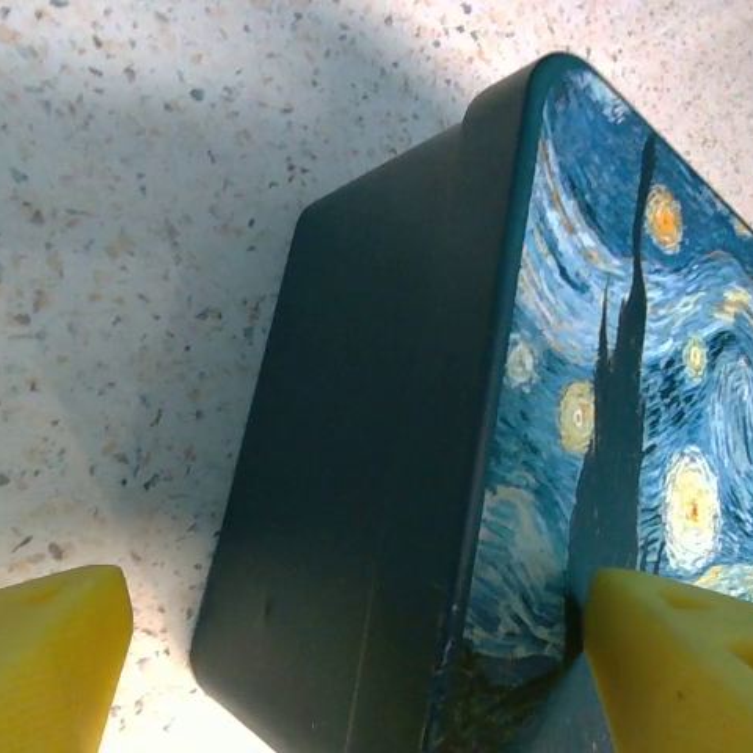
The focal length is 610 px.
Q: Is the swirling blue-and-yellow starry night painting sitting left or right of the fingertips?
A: right
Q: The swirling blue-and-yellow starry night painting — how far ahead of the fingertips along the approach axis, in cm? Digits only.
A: 3.4
